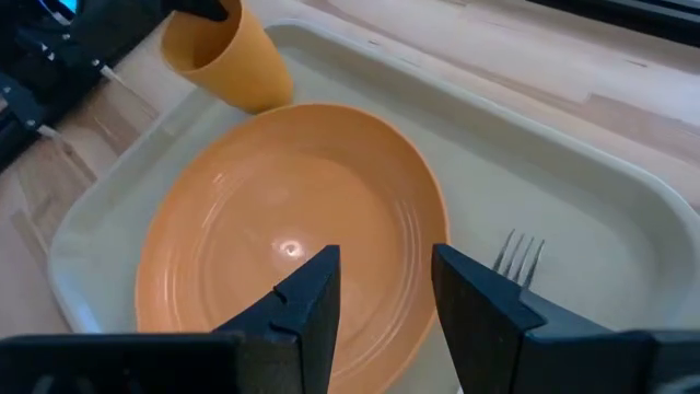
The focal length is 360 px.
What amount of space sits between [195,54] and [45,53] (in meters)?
0.283

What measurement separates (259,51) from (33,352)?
0.986 feet

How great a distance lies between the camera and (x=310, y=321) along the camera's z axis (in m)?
0.063

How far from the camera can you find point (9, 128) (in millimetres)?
446

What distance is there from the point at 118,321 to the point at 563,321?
0.360m

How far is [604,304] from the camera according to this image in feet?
0.724

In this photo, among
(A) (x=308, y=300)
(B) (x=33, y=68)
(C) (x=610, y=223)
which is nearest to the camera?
(A) (x=308, y=300)

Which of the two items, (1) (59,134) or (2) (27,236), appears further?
(1) (59,134)

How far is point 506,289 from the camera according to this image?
75 millimetres

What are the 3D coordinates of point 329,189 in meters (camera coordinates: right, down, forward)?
(-0.022, -0.007, 0.303)

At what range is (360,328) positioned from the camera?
25.0 cm

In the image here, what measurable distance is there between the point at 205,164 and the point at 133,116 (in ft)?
0.597

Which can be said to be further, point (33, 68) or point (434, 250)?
point (33, 68)

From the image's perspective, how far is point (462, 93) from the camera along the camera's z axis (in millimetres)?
294

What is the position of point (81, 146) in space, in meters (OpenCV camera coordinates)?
(-0.337, -0.064, 0.431)

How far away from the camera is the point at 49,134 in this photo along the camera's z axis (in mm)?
450

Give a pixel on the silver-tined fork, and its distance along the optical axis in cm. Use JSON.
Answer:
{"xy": [513, 259], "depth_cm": 24.6}

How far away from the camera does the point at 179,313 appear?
0.280 metres
